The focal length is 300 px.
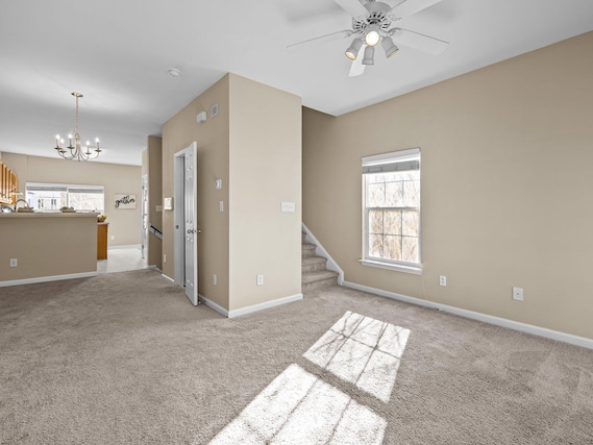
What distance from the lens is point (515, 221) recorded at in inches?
122

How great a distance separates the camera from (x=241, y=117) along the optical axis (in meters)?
3.46

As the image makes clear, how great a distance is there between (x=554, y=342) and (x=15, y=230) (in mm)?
7419

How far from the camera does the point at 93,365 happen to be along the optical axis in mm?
2294

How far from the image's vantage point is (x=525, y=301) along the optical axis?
304 centimetres

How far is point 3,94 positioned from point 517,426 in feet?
21.2

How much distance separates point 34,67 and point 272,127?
107 inches

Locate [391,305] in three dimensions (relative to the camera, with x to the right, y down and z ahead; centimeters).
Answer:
(122, 108, 384)

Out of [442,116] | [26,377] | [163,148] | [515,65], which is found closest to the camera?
[26,377]

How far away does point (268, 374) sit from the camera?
2.20 metres

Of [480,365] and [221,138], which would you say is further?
[221,138]

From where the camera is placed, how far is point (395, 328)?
3.09m

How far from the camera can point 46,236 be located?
5089mm

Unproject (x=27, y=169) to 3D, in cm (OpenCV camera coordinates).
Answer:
(-753, -149, 817)

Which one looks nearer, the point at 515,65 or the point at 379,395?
the point at 379,395

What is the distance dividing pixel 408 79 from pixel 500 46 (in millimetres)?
942

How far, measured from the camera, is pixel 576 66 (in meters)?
2.74

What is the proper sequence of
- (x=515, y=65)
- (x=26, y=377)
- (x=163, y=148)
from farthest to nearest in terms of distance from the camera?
(x=163, y=148) → (x=515, y=65) → (x=26, y=377)

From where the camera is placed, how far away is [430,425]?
169 cm

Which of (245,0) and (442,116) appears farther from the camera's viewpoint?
(442,116)

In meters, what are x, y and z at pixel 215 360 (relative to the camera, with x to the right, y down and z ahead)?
(-0.67, 1.13, 2.41)

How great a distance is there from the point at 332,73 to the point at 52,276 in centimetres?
568

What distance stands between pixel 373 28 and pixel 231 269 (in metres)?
2.68
